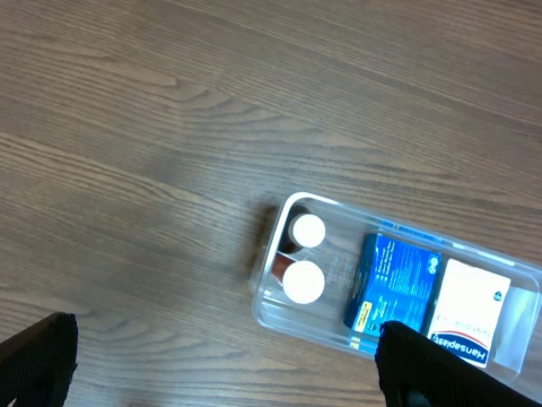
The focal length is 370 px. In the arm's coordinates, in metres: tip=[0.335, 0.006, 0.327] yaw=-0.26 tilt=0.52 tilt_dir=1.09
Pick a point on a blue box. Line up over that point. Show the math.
Blue box: at (399, 267)
Going straight down, the gripper lands at: (191, 248)
Gap right in the picture: about 0.234 m
Gap up in the picture: about -0.020 m
Picture right, in the arm's axes = (cos(yaw), sin(yaw)) = (cos(-0.26), sin(-0.26)) = (0.966, -0.257)
Picture up, in the arm's axes = (-sin(yaw), cos(yaw)) = (0.257, 0.966)
Move = gap right * picture right + gap up * picture up = 0.234 * (0.966, -0.257) + (-0.020) * (0.257, 0.966) = (0.221, -0.079) m
New position = tip + move = (0.335, 0.006) + (0.221, -0.079) = (0.556, -0.073) m
Distance to move = sqrt(0.221^2 + (-0.079)^2) = 0.235 m
Lined up before the move (within 0.02 m)? 0.235 >= 0.02, so no
